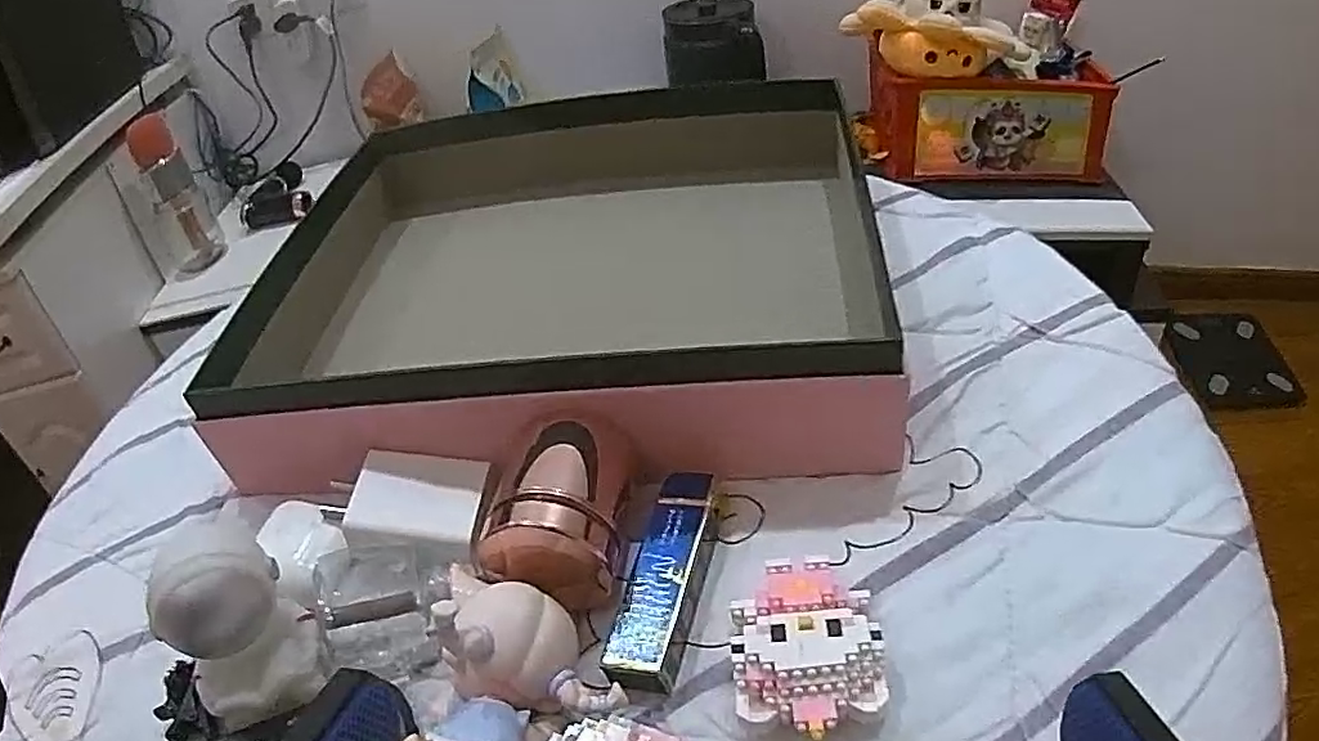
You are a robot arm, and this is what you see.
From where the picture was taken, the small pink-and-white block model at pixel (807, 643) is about 214 millimetres away.
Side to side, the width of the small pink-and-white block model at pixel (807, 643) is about 42 millimetres.
